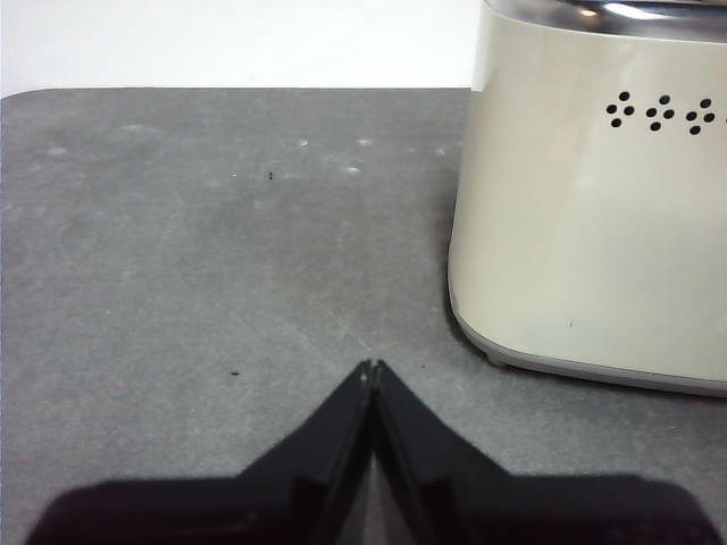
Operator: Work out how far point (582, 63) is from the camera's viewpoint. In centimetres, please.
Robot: 17.6
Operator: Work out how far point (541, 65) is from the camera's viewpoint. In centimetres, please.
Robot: 18.4
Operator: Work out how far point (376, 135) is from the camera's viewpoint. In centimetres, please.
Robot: 55.4
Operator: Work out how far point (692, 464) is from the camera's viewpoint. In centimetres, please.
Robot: 23.1
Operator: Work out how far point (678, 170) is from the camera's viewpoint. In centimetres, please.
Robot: 18.9
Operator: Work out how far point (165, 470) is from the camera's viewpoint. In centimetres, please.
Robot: 22.4
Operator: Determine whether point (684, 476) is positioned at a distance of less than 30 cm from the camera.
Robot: yes
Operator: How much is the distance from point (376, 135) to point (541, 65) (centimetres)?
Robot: 38.1
